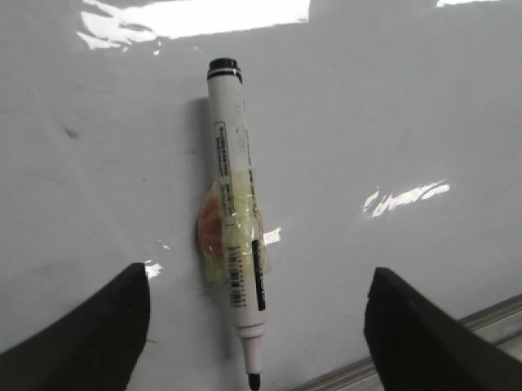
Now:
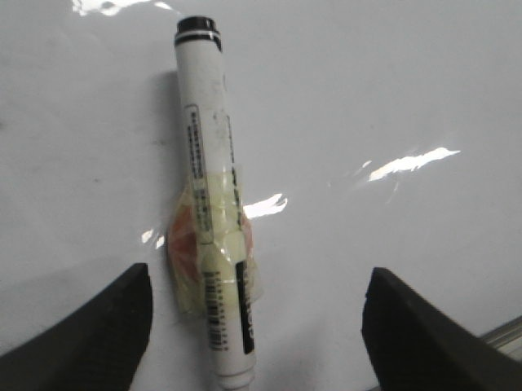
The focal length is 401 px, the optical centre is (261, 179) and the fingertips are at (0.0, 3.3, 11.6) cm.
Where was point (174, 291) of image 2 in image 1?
[202, 266]
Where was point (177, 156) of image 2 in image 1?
[204, 163]
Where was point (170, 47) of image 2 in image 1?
[204, 80]
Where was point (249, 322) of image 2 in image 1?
[262, 287]
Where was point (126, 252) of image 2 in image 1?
[165, 235]
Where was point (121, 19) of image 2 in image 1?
[165, 58]
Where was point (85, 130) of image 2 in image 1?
[136, 141]
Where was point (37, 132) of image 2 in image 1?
[101, 141]
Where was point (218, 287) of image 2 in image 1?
[239, 257]
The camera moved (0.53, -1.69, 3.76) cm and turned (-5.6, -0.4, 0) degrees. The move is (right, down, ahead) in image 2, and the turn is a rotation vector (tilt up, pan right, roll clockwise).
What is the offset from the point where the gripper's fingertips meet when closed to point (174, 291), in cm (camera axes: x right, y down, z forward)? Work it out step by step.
Same point in image 1: (202, 266)
Lens distortion: small
Without the rotation = (202, 266) rotated by (5.6, 0.4, 0) degrees = (206, 226)
Disparity in y = 226 - 291 = -65 px
Pixels from centre = 226 - 179 = 47 px
Depth = (focal length × move down - pixels from centre × move ahead) / disparity = (401 × (-1.69) - 47 × 3.76) / (-65) = (-677.69 - 176.72) / (-65) = -854.41 / (-65) = 13.1 cm
Right of the camera = (x - centre x) × depth / focal length = (174 - 261) × 13.1 / 401 = -2.8 cm
Down from the camera = (y - centre y) × depth / focal length = (291 - 179) × 13.1 / 401 = 3.7 cm
Offset = (right, down, depth) - fingertips = (-2.8, 3.7, 13.1) - (0.0, 3.3, 11.6) = (-2.8, 0.4, 1.5) cm
Between the fingers? maybe
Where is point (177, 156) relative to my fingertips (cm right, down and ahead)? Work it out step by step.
Same point in image 1: (204, 163)
Lens distortion: small
Without the rotation = (204, 163) rotated by (5.6, 0.4, 0) degrees = (206, 123)
Disparity in y = 123 - 156 = -33 px
Pixels from centre = 123 - 179 = -56 px
Depth = (focal length × move down - pixels from centre × move ahead) / disparity = (401 × (-1.69) - (-56) × 3.76) / (-33) = (-677.69 - (-210.56)) / (-33) = -467.13 / (-33) = 14.2 cm
Right of the camera = (x - centre x) × depth / focal length = (177 - 261) × 14.2 / 401 = -3.0 cm
Down from the camera = (y - centre y) × depth / focal length = (156 - 179) × 14.2 / 401 = -0.8 cm
Offset = (right, down, depth) - fingertips = (-3.0, -0.8, 14.2) - (0.0, 3.3, 11.6) = (-3.0, -4.1, 2.6) cm
Between the fingers? no
